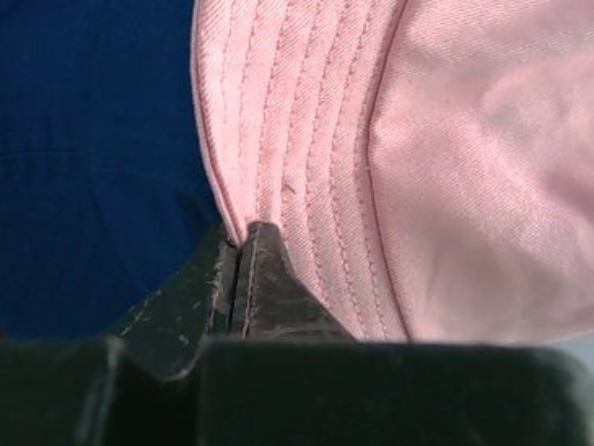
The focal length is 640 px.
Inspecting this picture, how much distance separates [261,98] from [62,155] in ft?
0.220

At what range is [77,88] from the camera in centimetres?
17.5

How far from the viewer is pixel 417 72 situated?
17.0 centimetres

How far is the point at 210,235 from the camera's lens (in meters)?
0.131

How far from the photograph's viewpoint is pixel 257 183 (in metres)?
0.147

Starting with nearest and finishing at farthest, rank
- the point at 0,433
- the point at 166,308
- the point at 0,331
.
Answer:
1. the point at 0,433
2. the point at 166,308
3. the point at 0,331

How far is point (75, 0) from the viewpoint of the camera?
0.175 meters

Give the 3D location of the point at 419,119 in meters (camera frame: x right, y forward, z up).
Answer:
(0.034, 0.176, 0.029)

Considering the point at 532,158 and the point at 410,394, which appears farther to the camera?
the point at 532,158

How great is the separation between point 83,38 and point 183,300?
0.111 meters

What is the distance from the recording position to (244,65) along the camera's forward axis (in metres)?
0.137

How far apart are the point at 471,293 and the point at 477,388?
16.5 centimetres

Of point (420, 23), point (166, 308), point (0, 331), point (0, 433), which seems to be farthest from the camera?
point (0, 331)

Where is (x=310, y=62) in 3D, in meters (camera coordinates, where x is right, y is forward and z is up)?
(0.003, 0.152, 0.039)

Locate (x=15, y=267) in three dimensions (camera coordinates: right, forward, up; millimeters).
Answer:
(-80, 179, -13)

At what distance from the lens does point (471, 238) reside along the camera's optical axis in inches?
7.36

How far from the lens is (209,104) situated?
12.2 centimetres

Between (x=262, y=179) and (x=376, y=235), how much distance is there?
4.5 centimetres

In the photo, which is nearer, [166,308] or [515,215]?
[166,308]

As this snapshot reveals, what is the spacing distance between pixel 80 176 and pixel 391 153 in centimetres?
8.7

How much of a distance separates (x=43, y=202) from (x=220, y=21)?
0.084 m

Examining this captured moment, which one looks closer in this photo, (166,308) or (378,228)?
(166,308)

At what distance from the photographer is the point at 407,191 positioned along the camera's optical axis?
178 millimetres
